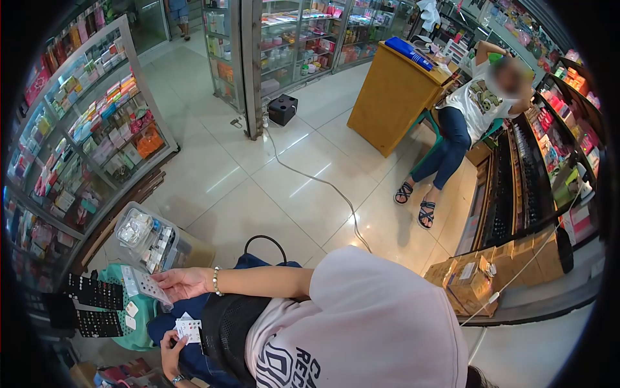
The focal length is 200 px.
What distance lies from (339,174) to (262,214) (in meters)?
0.544

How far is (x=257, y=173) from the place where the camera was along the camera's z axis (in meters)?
1.201

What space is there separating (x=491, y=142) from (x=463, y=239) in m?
1.188

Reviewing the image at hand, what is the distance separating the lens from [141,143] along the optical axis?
90.2cm

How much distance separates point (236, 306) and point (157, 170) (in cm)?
126.3

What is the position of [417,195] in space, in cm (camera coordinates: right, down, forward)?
(78.3, -1.1, 129.4)

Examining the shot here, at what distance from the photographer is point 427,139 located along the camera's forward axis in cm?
162.7

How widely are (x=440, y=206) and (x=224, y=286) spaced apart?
4.995 feet

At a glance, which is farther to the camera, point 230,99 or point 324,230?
point 230,99

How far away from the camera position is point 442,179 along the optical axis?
0.925 meters

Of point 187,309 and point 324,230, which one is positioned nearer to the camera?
point 187,309

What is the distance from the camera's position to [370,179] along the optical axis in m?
1.291

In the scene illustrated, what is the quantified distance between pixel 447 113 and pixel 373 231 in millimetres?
890

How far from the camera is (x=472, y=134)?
88.0 cm

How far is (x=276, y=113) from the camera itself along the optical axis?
4.165 ft

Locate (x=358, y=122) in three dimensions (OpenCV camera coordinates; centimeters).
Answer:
(36.2, -54.7, 137.2)

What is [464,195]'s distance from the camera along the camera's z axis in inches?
54.13

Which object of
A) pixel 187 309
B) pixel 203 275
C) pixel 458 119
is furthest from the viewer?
pixel 458 119

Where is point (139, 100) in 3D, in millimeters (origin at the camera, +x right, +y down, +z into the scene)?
(-1155, -655, 847)

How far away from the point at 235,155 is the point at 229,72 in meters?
0.609

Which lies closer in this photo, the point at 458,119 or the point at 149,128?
the point at 458,119

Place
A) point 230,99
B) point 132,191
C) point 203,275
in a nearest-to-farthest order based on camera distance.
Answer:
point 203,275
point 132,191
point 230,99

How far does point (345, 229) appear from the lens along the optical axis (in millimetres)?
1106
